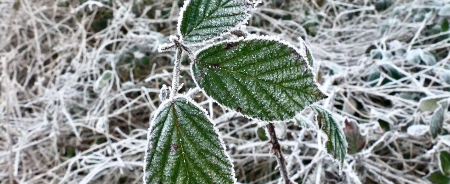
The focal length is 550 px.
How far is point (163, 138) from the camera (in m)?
0.244
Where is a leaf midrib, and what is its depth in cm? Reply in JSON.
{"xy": [255, 79], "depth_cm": 24.7}
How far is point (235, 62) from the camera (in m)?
0.249
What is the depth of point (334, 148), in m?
0.305
